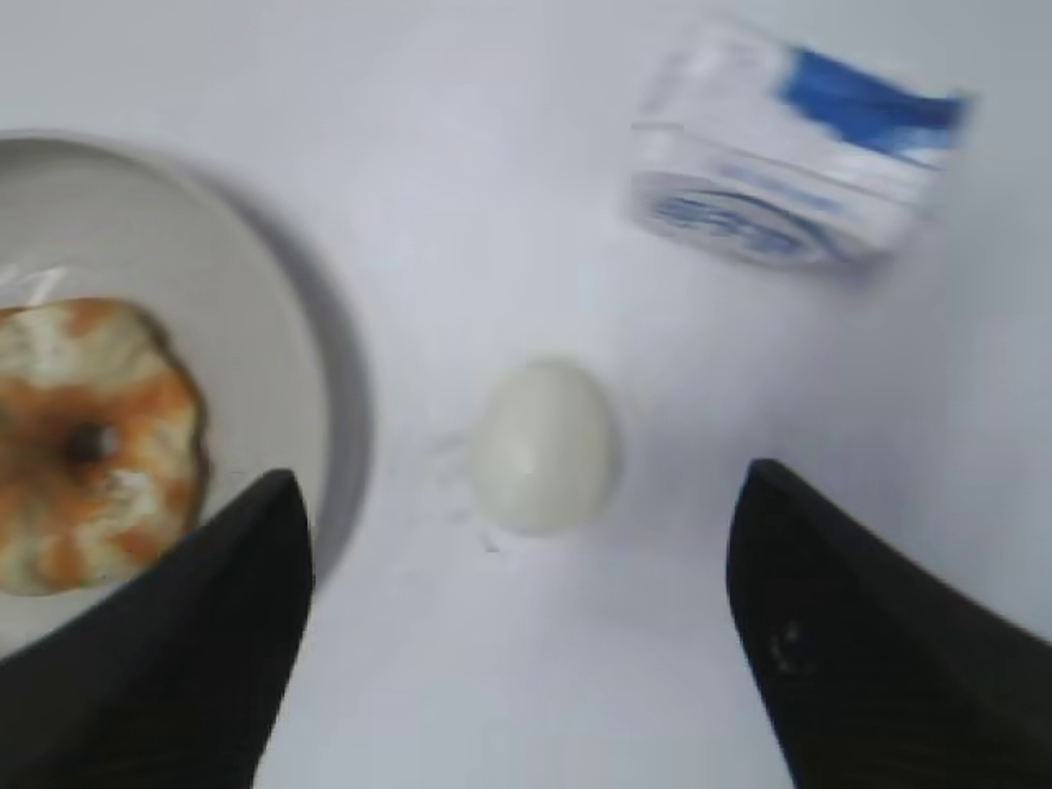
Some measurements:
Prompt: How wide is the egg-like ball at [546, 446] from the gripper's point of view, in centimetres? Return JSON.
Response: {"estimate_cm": 5.7}

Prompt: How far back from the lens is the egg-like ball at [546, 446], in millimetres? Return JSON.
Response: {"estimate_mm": 306}

